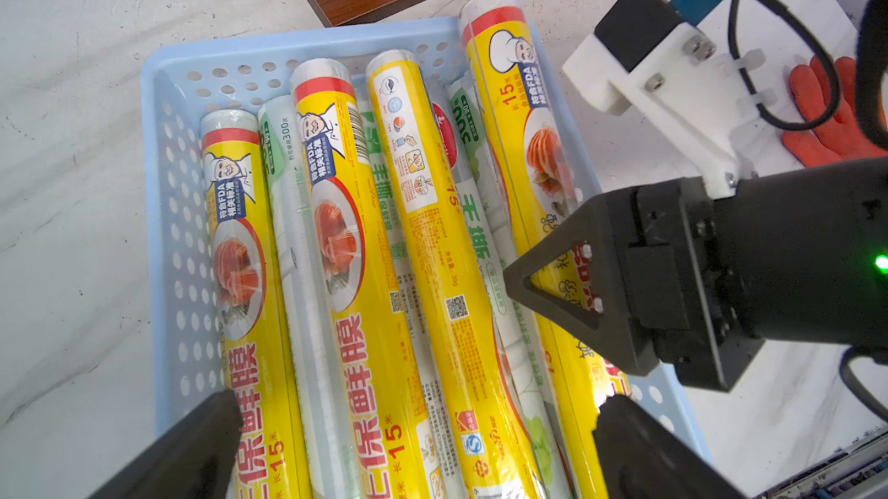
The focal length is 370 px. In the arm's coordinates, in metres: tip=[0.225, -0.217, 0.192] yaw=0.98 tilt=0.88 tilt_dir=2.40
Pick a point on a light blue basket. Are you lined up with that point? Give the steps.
Light blue basket: at (198, 77)
Spot straight below the gripper: (391, 395)
Gap right in the picture ≈ -0.124 m
Gap up in the picture ≈ 0.167 m
Picture right, in the arm's axes = (cos(yaw), sin(yaw)) = (cos(0.98), sin(0.98)) = (0.557, 0.830)
Picture up, in the arm's axes = (-sin(yaw), cos(yaw)) = (-0.830, 0.557)
Move = gap right × picture right + gap up × picture up = -0.124 × (0.557, 0.830) + 0.167 × (-0.830, 0.557) = (-0.208, -0.010) m
New position = tip + move = (0.225, -0.217) + (-0.208, -0.010) = (0.017, -0.227) m
Length of the move = √((-0.208)² + (-0.010)²) = 0.208 m
Lined up (within 0.02 m)? 0.208 ≥ 0.02, so no
